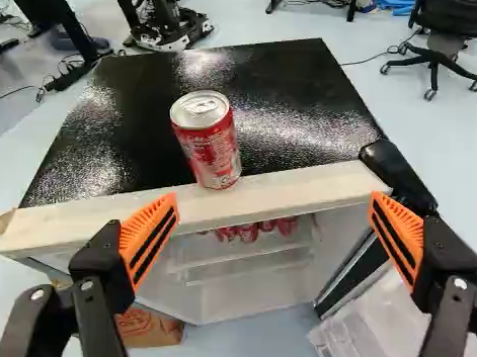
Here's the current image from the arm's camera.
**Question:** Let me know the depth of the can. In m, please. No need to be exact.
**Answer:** 0.23 m

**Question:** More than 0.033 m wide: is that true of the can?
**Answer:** Yes

